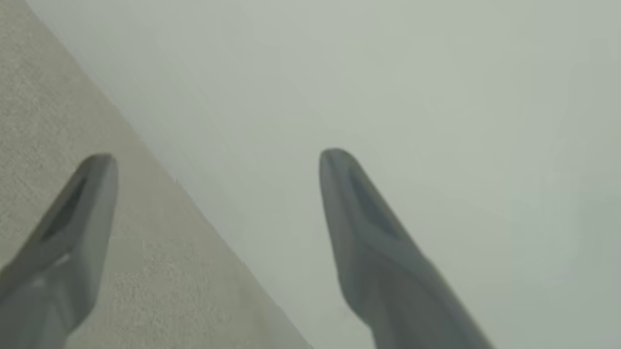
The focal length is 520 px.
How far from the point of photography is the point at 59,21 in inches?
22.20

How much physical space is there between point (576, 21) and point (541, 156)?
0.219 metres

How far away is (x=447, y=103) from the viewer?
75.1 cm

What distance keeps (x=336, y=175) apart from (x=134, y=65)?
582 mm

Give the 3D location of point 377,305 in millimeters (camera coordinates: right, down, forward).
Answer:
(10, 20, 81)

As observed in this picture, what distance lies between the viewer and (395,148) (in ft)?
2.550

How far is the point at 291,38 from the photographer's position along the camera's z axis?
641mm

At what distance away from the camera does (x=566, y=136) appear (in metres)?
0.830

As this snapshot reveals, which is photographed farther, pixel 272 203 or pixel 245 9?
pixel 272 203

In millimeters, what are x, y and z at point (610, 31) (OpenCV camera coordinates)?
(405, -196, 735)

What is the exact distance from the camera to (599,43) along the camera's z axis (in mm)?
743

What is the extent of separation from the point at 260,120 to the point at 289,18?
0.485 feet

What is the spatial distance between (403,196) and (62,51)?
0.575 m

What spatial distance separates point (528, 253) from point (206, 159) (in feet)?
1.988

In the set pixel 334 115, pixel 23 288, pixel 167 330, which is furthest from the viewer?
pixel 334 115

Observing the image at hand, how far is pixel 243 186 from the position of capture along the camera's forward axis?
76.5cm

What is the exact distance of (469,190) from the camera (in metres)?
0.858

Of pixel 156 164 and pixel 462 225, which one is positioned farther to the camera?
pixel 462 225

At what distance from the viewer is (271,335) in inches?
21.83

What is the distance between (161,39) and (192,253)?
0.291 meters

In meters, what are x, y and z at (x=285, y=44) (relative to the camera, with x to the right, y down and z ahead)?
(-0.033, -0.166, 0.644)

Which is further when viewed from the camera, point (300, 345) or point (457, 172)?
point (457, 172)

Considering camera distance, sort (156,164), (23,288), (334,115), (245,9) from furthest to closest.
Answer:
(334,115) → (245,9) → (156,164) → (23,288)
